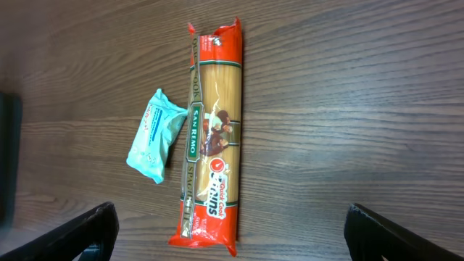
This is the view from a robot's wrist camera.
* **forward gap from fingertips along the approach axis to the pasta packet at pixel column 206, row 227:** 6 in
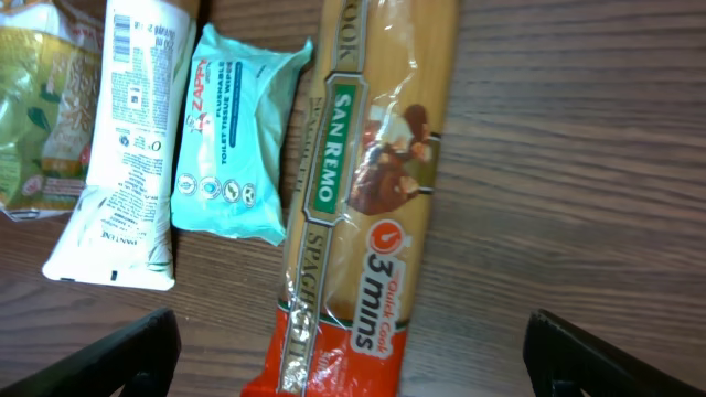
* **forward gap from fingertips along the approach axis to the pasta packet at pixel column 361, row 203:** 4 in
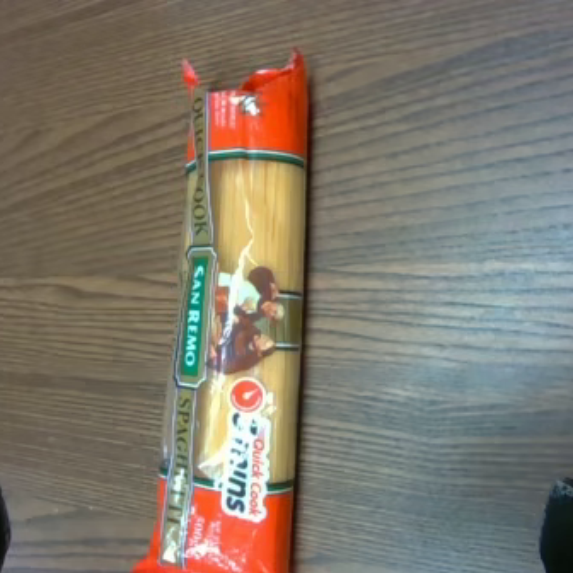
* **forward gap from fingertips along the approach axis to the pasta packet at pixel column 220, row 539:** 6 in
